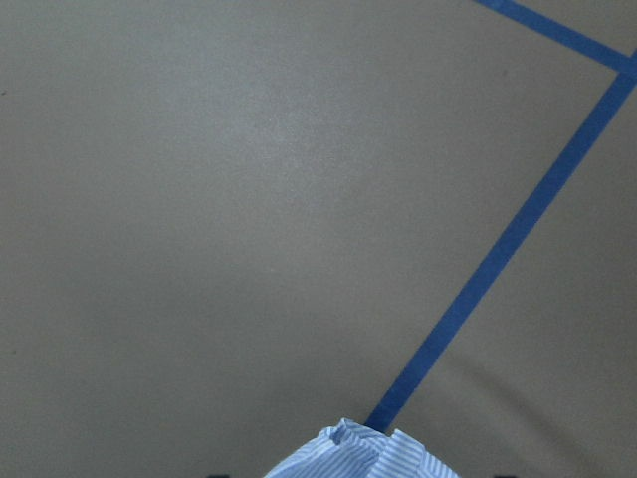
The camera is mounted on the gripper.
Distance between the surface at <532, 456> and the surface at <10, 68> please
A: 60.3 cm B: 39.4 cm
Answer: B: 39.4 cm
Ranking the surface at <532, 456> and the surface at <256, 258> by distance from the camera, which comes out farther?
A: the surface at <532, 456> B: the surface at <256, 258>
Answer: B: the surface at <256, 258>
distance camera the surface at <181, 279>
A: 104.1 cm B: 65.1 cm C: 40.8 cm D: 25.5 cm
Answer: D: 25.5 cm
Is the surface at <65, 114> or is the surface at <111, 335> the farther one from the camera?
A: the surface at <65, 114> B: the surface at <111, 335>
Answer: A: the surface at <65, 114>
